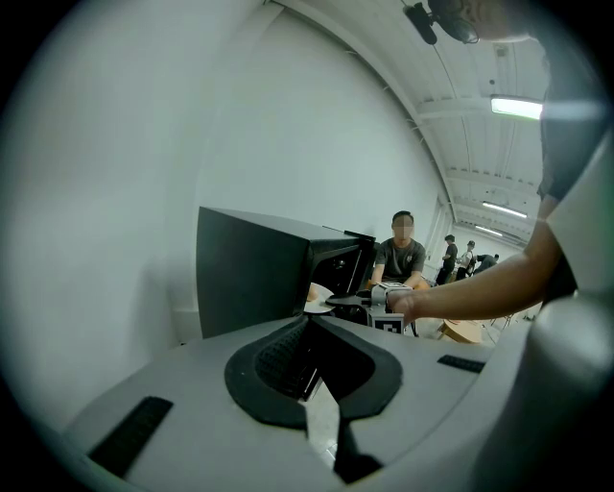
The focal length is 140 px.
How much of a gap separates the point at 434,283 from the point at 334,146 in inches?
108.95

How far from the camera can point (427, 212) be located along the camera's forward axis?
8.313 ft

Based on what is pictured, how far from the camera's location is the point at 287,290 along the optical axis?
18.7 cm

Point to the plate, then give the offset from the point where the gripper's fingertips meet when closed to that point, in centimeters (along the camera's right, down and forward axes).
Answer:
[318, 301], offset (1.9, 8.4, 23.3)

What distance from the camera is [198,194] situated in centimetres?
64.6

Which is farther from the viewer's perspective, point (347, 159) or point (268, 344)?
point (347, 159)

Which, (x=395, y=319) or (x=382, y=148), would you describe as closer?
(x=395, y=319)

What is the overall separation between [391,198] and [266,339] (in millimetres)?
2009

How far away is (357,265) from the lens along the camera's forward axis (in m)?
0.495

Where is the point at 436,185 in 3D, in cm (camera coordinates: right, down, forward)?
(296.2, -137.0, 253.3)

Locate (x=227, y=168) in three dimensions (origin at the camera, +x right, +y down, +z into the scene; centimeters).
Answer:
(-44.6, -42.8, 69.1)

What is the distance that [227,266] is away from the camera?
0.266 metres

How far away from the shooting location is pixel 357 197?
4.267 feet

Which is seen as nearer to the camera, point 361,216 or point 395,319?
point 395,319

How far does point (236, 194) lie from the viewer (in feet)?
2.507

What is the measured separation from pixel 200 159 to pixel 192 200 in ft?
0.723

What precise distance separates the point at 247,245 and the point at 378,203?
5.347ft

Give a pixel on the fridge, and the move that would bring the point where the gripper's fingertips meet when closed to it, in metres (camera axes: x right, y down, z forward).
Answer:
(250,270), offset (-0.101, -0.013, 0.115)

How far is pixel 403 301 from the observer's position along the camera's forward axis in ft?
0.776
